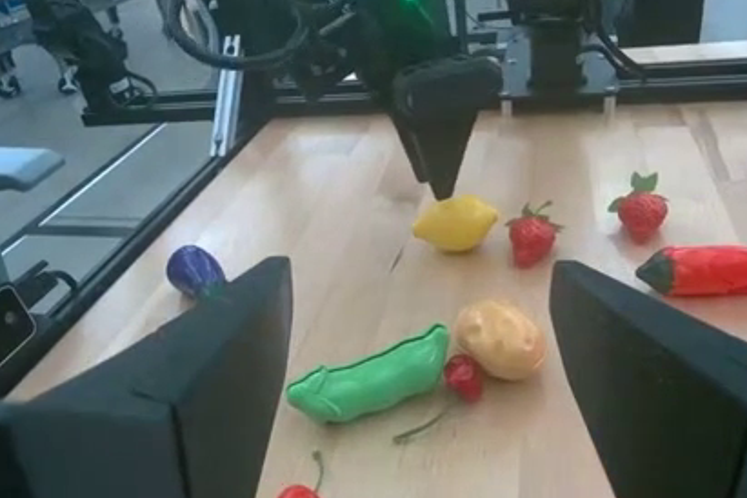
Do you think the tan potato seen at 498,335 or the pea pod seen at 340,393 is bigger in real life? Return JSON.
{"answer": "pea pod"}

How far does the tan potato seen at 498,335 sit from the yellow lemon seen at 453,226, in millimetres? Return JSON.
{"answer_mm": 122}

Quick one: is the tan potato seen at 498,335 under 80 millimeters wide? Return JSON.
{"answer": true}

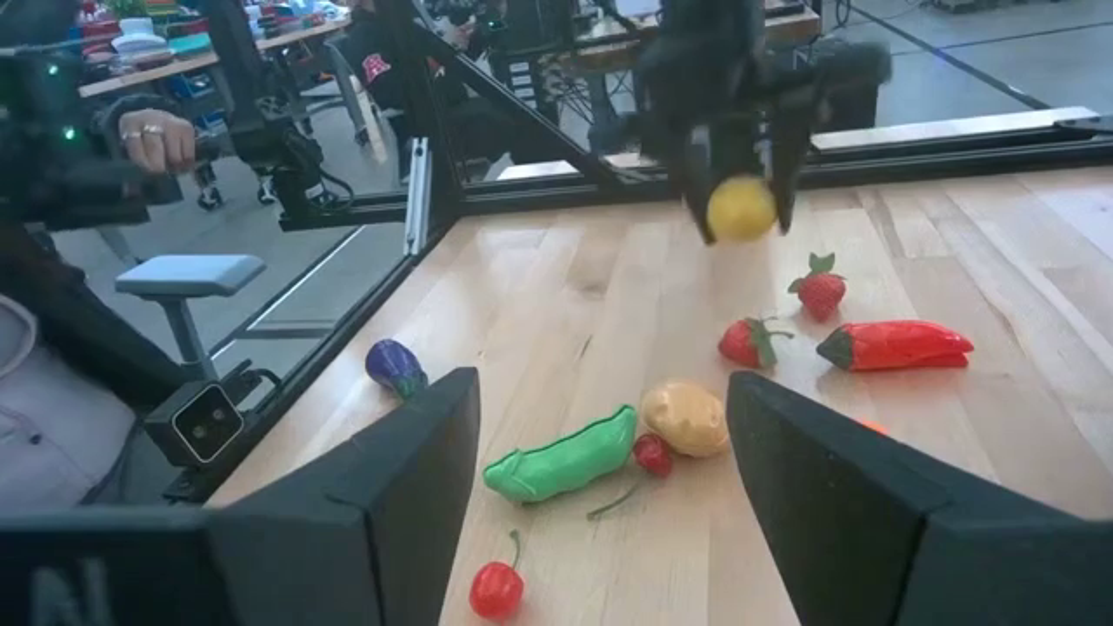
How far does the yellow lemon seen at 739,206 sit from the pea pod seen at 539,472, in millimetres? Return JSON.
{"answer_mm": 201}

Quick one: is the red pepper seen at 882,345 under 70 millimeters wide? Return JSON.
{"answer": true}

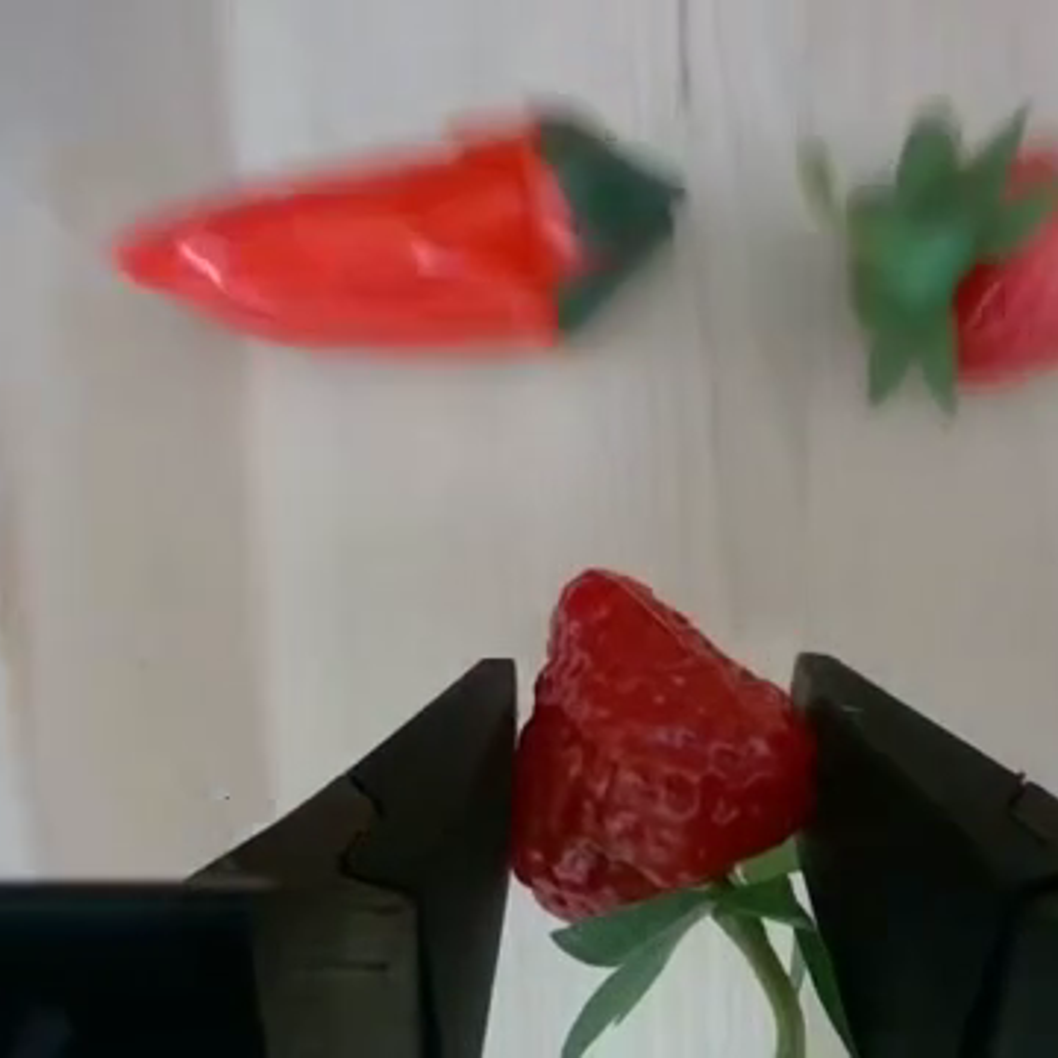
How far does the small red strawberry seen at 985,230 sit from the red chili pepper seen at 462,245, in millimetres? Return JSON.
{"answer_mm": 66}

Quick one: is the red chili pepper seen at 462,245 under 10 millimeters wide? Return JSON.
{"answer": false}

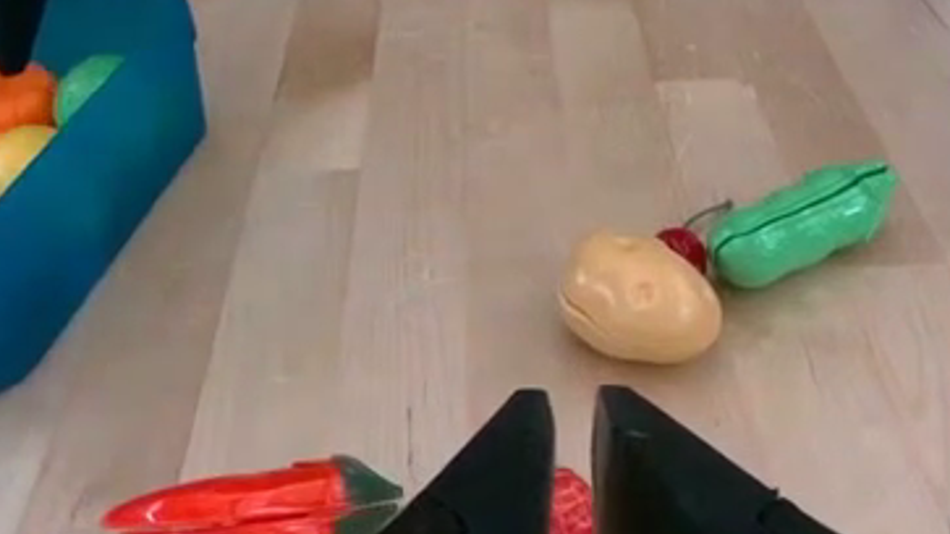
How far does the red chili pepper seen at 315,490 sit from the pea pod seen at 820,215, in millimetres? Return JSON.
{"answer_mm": 203}

